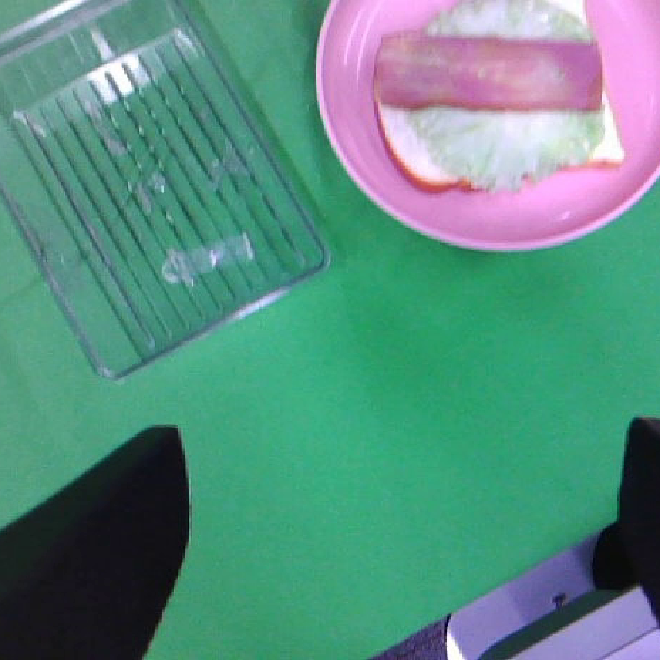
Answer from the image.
Depth-wise, along the approach, the plate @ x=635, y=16 lies in front of the fingers by 13.2 in.
The plate is positioned to the gripper's right.
